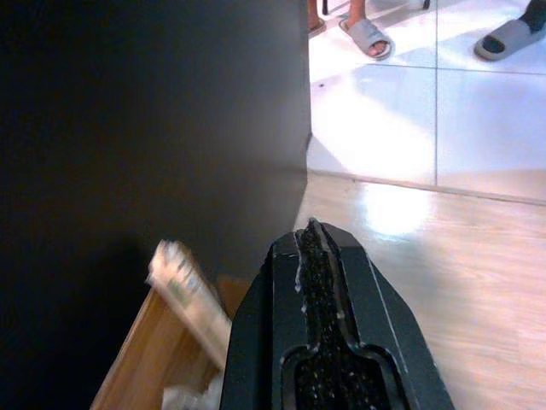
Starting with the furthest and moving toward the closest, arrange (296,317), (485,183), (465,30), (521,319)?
(465,30) > (485,183) > (521,319) > (296,317)

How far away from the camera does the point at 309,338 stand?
0.06 meters

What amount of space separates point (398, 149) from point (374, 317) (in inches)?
37.78

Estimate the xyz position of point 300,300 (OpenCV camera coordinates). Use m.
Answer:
(0.005, 0.019, 0.069)

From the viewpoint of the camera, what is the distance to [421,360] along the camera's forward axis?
6.0 centimetres

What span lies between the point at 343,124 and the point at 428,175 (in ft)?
0.93

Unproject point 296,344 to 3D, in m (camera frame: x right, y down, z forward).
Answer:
(0.004, 0.025, 0.062)

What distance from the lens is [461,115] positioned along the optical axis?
3.255 feet

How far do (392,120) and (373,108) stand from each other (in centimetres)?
6.9

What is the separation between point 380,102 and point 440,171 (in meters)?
0.29

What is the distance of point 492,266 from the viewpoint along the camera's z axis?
2.499 ft

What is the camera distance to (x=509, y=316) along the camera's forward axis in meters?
0.70

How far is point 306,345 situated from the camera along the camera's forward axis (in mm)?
62

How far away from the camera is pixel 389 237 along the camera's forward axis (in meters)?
0.82

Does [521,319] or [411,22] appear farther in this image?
[411,22]

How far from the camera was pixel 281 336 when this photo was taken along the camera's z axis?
63 mm

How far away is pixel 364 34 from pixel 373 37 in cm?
3.3

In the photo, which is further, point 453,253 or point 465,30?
point 465,30

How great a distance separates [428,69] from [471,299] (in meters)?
0.74

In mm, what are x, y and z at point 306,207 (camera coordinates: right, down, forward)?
(77, 9, 889)

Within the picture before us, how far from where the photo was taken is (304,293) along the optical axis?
0.07 m

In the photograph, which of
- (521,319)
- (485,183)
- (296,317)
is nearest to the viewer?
(296,317)

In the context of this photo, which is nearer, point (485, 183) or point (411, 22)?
point (485, 183)
